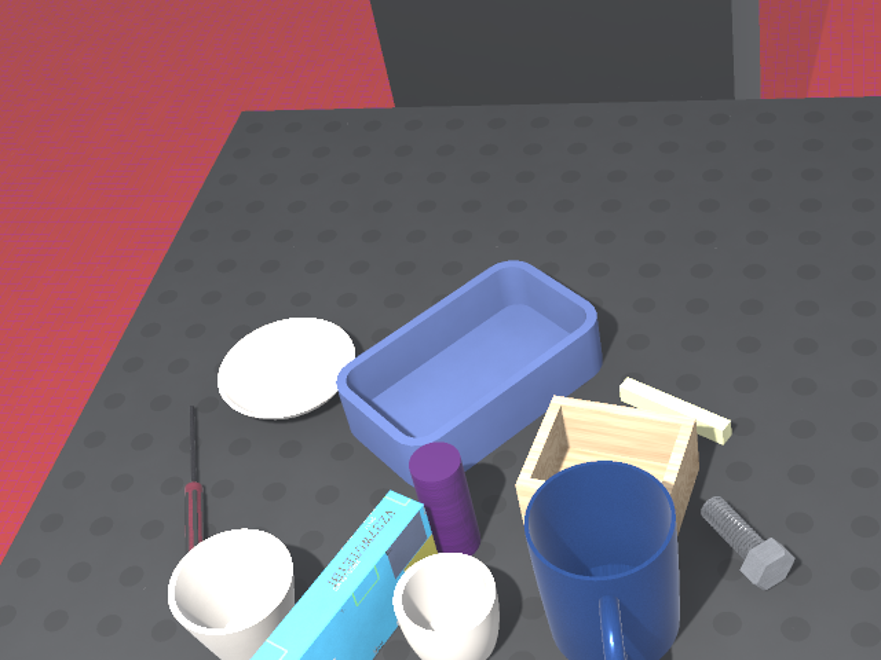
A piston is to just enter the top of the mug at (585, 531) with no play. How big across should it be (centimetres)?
7.3
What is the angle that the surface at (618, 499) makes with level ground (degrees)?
89
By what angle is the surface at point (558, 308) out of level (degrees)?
90
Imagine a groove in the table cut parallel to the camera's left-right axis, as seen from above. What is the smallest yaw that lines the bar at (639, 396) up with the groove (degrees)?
39
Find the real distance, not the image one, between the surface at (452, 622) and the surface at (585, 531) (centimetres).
9.2
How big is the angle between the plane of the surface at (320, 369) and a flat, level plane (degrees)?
2
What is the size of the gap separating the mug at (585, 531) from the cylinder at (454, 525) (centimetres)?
5.7
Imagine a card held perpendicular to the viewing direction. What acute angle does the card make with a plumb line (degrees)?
42
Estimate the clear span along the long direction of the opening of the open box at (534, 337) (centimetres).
14.8
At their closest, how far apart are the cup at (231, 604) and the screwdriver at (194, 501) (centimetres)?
3.4
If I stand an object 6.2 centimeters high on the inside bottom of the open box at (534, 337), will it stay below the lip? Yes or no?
no
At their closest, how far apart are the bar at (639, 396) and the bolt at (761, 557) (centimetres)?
5.3
